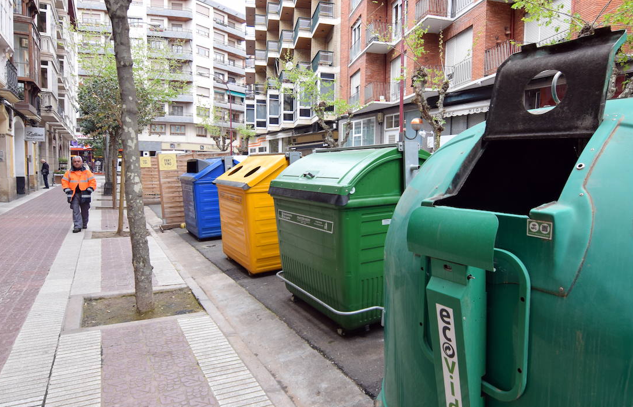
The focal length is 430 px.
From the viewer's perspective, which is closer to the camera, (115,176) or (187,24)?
(115,176)

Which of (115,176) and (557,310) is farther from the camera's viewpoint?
(115,176)

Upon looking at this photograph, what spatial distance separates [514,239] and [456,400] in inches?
23.9

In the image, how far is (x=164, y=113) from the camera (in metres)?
21.0

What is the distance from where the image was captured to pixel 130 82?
16.4 ft

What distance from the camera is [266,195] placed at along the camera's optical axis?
6.31 meters

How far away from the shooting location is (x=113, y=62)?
16547 millimetres

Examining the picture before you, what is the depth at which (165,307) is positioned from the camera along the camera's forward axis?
5072 mm

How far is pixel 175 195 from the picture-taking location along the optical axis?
37.9 ft

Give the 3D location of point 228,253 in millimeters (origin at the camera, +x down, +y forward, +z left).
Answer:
(833, 7401, 1473)

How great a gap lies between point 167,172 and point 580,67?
36.1 ft

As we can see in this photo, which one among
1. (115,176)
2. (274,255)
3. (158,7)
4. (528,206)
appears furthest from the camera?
(158,7)

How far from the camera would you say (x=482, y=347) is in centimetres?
146

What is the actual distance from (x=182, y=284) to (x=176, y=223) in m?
5.80

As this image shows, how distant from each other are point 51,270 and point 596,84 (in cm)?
748

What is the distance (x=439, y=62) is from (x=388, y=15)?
20.9ft

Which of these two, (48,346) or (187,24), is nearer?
(48,346)

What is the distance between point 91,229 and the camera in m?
11.3

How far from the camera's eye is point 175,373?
3.45 meters

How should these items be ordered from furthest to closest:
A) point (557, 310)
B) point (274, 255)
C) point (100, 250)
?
point (100, 250)
point (274, 255)
point (557, 310)

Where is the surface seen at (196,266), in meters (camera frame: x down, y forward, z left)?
(1.04, 7.30, 1.96)

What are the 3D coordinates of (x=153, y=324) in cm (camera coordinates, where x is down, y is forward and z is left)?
(122, 449, 163)

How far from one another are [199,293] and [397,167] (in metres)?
2.99
